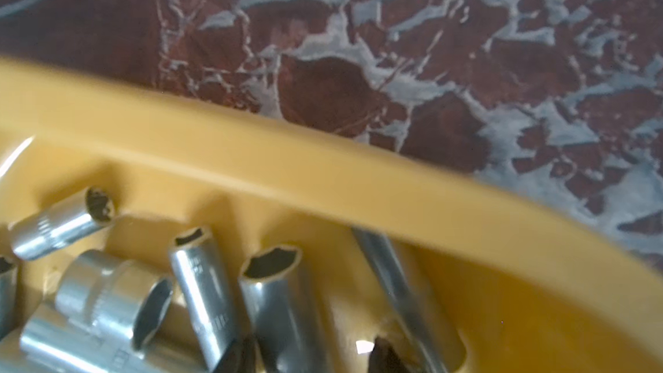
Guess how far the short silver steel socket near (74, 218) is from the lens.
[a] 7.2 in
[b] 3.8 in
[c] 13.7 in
b
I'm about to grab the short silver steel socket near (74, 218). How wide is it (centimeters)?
1.0 cm
